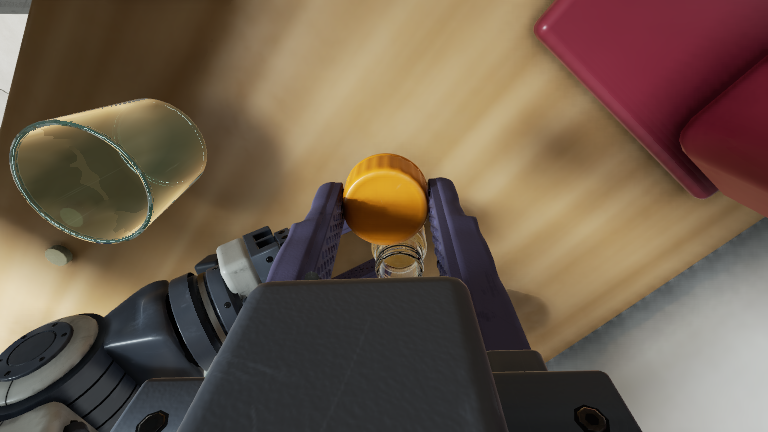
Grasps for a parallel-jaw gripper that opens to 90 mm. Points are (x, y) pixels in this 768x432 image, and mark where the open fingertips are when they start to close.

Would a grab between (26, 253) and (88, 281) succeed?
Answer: No

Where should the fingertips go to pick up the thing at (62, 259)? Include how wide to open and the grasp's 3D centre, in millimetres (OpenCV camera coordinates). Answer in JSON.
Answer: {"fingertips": [[42, 238], [79, 267]], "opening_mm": 43, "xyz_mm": [-335, 39, 372]}

